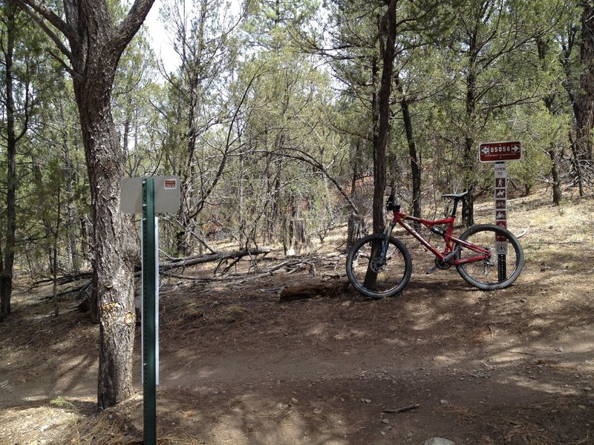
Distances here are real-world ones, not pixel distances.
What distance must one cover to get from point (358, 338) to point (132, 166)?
8820mm

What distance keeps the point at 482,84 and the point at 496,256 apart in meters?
5.44

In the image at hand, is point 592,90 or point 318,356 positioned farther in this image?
point 592,90

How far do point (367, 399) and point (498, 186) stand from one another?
3.79 meters

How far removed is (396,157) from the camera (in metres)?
13.1

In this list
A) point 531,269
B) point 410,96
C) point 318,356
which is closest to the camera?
point 318,356

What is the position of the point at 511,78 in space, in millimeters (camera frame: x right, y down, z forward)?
(4806, -3240, 10102)

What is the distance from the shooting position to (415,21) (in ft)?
21.6

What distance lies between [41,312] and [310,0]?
8.25 meters

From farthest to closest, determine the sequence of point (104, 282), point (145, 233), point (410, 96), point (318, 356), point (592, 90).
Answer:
point (592, 90) → point (410, 96) → point (318, 356) → point (104, 282) → point (145, 233)

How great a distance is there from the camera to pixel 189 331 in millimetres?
6746

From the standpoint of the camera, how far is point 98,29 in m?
3.95

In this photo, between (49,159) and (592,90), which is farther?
(592,90)

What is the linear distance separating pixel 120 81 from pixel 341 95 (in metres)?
5.32

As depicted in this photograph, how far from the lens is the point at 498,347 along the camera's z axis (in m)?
4.98

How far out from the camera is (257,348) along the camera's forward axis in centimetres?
592

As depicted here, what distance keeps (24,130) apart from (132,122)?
3.05m

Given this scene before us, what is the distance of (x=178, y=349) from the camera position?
249 inches

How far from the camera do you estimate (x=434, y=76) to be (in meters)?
9.30

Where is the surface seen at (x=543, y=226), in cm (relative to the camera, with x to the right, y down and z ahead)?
(590, 10, 1077)

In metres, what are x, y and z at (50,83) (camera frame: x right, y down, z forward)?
(-4.81, -2.72, 8.80)

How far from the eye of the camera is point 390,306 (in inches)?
243

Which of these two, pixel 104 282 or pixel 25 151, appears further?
pixel 25 151
